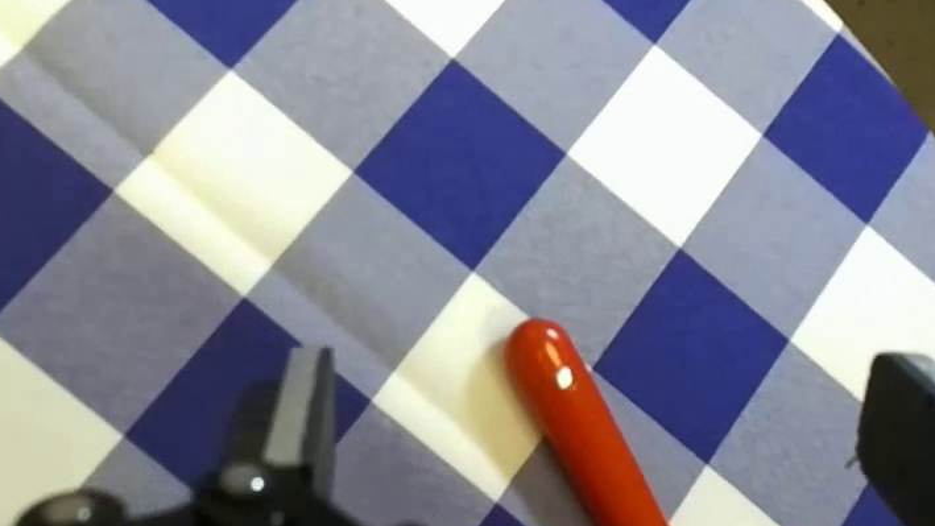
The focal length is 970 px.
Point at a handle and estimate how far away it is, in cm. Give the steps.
Position in the image: (543, 361)
Edges: (574, 486), (631, 453)
Apparent size = √((631 − 574)² + (486 − 453)²) = 66 px
True size ≈ 1.7 cm
Distance = focal length × true size ÷ apparent size = 970 × 1.7 ÷ 66 = 25.0 cm
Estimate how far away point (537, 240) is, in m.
0.261
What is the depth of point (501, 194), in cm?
26.1
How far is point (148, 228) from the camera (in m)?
0.240
